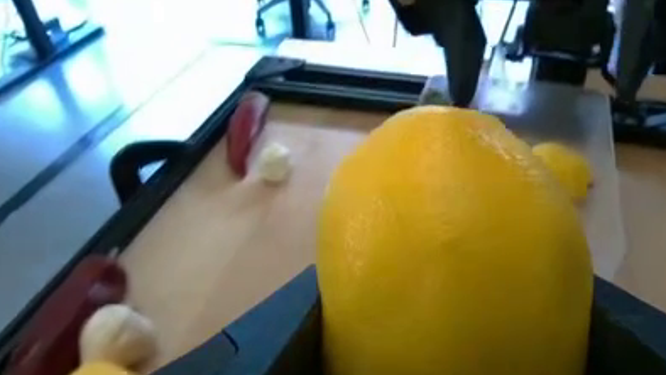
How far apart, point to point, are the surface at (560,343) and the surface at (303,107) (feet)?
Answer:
2.0
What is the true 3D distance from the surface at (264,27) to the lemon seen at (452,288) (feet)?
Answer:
10.1
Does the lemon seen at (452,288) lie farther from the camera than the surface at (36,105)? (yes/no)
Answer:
no
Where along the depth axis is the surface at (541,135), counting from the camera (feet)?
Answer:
1.7
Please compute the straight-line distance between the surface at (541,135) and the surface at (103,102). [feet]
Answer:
7.9
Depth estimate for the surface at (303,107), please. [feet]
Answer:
2.2
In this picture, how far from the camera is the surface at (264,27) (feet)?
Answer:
9.8
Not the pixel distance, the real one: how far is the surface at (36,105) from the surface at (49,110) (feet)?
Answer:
0.3
